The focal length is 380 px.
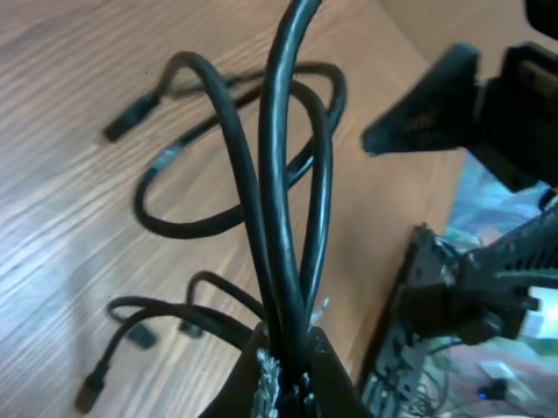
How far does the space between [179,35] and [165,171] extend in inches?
7.11

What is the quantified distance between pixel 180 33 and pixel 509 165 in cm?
39.4

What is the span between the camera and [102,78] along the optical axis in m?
0.380

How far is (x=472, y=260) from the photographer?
0.146 metres

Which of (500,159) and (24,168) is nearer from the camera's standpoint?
(500,159)

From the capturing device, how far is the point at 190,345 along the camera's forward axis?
1.109 ft

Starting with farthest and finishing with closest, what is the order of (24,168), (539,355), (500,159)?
(539,355)
(24,168)
(500,159)

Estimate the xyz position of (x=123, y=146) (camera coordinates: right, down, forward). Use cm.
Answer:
(-14.8, -5.9, 36.8)

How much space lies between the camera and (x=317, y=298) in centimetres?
43.7

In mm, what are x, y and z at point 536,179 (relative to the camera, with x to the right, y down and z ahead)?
(137, -16, 193)

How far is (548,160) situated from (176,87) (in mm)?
362

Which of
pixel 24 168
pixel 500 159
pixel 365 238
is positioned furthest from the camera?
pixel 365 238

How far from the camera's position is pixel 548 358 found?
1200 mm

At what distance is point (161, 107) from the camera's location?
1.327 feet

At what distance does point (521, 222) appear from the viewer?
37.38 inches

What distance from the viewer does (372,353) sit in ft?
1.426

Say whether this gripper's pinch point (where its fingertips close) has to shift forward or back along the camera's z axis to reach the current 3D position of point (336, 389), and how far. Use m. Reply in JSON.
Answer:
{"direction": "back", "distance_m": 0.032}

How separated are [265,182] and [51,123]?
33.1 centimetres

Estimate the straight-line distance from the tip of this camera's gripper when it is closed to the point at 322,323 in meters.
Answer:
0.342

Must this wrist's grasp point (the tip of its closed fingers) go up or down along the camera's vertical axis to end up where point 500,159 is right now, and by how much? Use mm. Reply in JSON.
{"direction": "up", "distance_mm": 63}

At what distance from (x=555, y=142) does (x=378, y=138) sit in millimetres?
87

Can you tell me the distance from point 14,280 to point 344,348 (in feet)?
1.058

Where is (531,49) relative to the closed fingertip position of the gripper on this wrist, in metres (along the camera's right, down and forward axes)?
(0.129, -0.118, 0.095)

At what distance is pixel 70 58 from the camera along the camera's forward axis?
369mm

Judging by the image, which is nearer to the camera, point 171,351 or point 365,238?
point 171,351

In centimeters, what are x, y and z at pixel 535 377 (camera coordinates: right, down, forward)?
(90.8, 60.0, 128.1)
